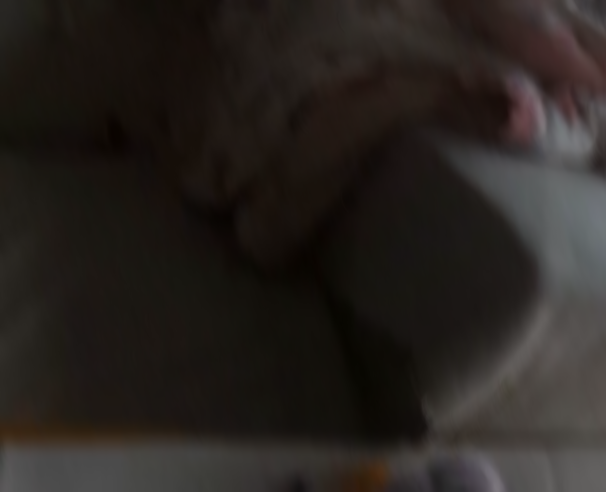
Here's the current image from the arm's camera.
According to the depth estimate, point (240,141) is 64 cm from the camera.
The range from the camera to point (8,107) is 77 cm.
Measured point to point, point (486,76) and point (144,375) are 34 cm apart.
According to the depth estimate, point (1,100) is 76 cm from the camera.
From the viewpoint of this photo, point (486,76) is 51 cm away.
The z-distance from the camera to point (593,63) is 53 cm.
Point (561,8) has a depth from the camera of 55 cm.
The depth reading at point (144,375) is 48 cm.
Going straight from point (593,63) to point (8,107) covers 64 cm.
